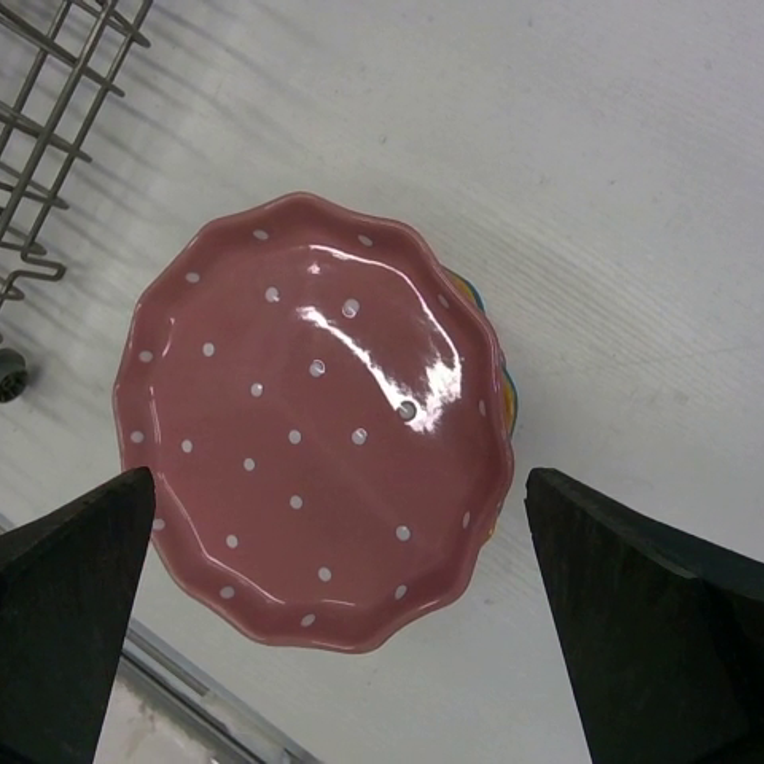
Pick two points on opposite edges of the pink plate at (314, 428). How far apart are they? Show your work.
Actual span ≈ 18.3 cm
Edges: (235, 213), (398, 630)
Apparent span = √((398 − 235)² + (630 − 213)²) = 448 px
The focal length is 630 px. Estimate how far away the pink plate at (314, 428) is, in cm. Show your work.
Depth = focal length × actual span ÷ apparent span = 630 × 18.3 ÷ 448 = 25.7 cm
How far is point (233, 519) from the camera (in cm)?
28.6
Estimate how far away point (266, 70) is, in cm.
34.8
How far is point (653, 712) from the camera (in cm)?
8.9
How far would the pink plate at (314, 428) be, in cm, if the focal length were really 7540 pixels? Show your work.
Depth = focal length × actual span ÷ apparent span = 7540 × 18.3 ÷ 448 = 308.0 cm
